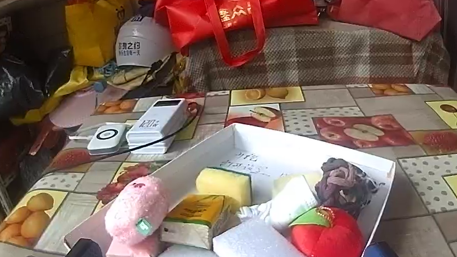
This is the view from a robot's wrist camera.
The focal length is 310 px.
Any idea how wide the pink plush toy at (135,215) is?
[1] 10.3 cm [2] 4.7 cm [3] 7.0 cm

2

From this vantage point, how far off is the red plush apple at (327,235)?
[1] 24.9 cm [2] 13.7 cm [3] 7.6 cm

1

